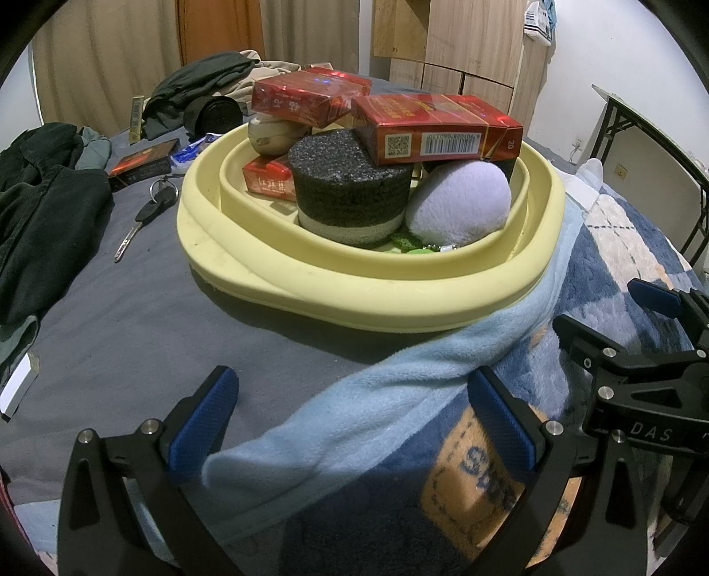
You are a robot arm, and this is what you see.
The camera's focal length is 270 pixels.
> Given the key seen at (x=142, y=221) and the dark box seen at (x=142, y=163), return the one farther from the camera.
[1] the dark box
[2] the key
1
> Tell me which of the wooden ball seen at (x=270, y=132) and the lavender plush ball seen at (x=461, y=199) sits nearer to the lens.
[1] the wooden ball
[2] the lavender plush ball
2
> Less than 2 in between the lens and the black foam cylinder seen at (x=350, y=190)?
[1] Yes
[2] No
2
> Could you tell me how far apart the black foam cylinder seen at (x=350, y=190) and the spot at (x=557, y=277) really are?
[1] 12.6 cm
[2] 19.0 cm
1
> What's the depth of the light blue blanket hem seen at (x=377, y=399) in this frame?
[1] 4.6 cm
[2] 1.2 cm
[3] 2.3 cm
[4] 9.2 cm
4
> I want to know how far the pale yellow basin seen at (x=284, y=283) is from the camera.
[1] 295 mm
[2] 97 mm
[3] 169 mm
2
